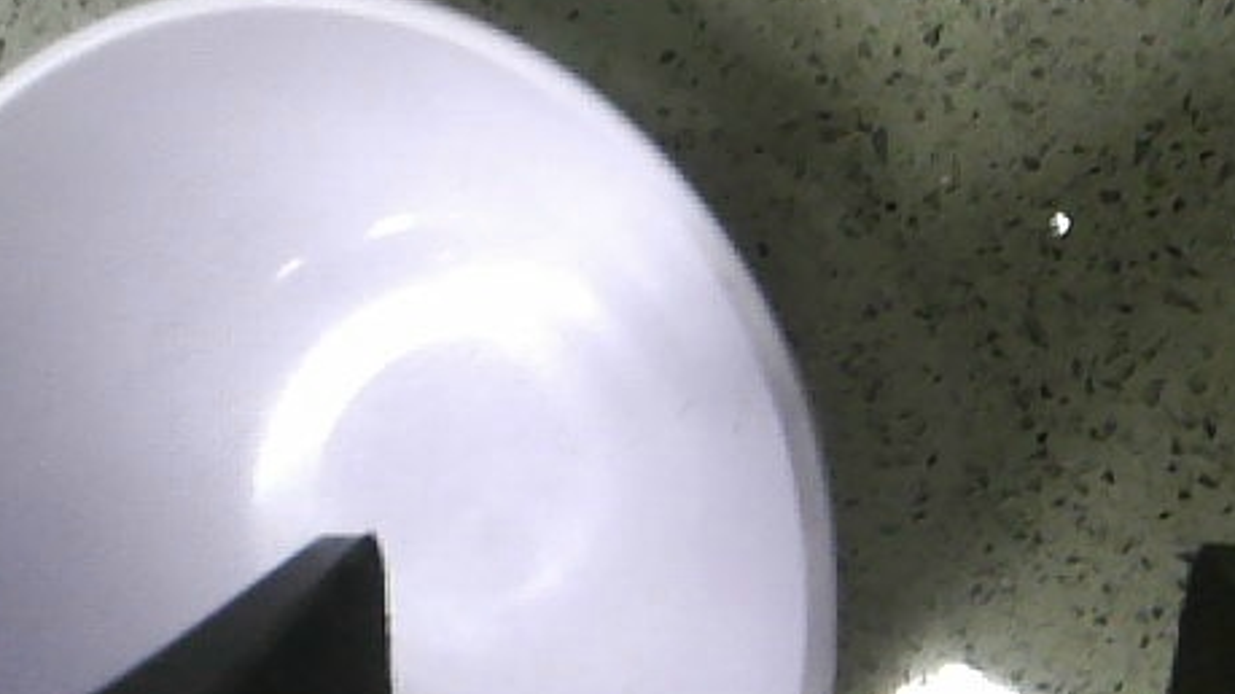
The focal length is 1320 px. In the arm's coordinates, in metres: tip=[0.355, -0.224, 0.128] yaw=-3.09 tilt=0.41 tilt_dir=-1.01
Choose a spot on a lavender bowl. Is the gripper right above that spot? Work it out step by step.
Lavender bowl: at (337, 485)
Where the gripper would land: (841, 566)
Gap right in the picture ≈ -0.083 m
Gap up in the picture ≈ 0.000 m
Picture right, in the arm's axes = (cos(yaw), sin(yaw)) = (cos(-3.09), sin(-3.09)) = (-0.999, -0.052)
Picture up, in the arm's axes = (-sin(yaw), cos(yaw)) = (0.052, -0.999)
Move = gap right · picture right + gap up · picture up = -0.083 · (-0.999, -0.052) + 0.000 · (0.052, -0.999) = (0.083, 0.004) m
Target = tip + move = (0.355, -0.224) + (0.083, 0.004) = (0.438, -0.220) m
Distance to move = √(0.083² + 0.004²) = 0.083 m
Lined up (within 0.02 m)? 0.083 ≥ 0.02, so no
